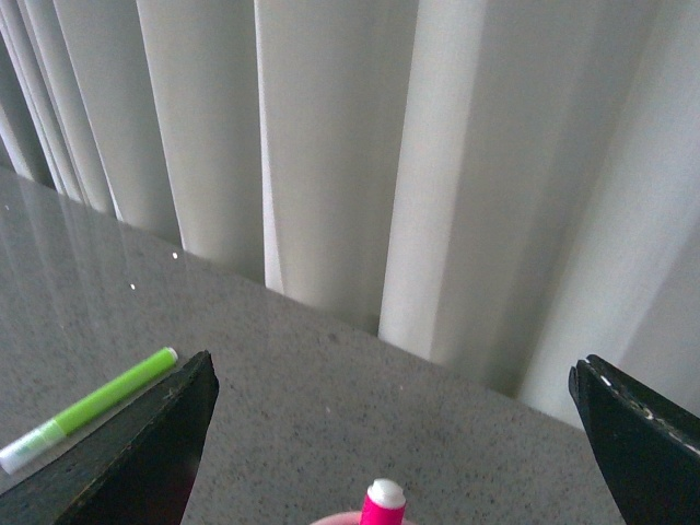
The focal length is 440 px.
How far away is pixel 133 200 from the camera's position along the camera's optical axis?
0.576 meters

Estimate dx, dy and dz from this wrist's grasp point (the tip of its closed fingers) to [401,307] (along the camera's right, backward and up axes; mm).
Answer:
(39, -299, -14)

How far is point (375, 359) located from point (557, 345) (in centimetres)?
15.5

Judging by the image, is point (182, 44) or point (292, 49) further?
point (182, 44)

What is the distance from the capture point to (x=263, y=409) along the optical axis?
34.2 centimetres

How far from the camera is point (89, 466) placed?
2.50 inches

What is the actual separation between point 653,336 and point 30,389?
0.468 metres

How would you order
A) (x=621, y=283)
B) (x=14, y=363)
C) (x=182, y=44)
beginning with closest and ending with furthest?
(x=621, y=283), (x=14, y=363), (x=182, y=44)

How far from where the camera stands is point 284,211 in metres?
0.420

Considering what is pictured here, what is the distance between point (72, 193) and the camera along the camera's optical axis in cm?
65.2

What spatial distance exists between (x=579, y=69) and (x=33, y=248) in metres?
0.611

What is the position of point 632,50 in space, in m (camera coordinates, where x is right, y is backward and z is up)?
(0.181, -0.276, 0.139)

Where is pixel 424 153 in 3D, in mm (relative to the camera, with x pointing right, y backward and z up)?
(54, -313, 82)

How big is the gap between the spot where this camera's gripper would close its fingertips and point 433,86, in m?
0.239

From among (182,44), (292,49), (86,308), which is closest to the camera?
(292,49)

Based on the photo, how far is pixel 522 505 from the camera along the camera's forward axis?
287mm

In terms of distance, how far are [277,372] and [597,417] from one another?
0.318m

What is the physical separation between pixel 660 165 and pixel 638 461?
0.227m

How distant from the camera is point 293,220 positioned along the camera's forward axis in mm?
425

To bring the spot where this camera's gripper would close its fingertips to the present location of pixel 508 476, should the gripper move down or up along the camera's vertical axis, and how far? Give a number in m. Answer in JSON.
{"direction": "down", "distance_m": 0.125}

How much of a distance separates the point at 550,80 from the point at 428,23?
0.321 ft

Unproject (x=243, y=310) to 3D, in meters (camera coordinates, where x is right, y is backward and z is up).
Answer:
(-0.111, -0.451, -0.044)

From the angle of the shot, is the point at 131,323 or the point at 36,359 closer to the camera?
the point at 36,359

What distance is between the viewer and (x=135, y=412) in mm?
76

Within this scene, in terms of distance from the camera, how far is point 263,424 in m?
0.330

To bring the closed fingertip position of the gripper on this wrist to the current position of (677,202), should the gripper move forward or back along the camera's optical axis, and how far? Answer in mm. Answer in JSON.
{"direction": "forward", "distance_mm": 143}

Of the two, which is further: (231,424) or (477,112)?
(231,424)
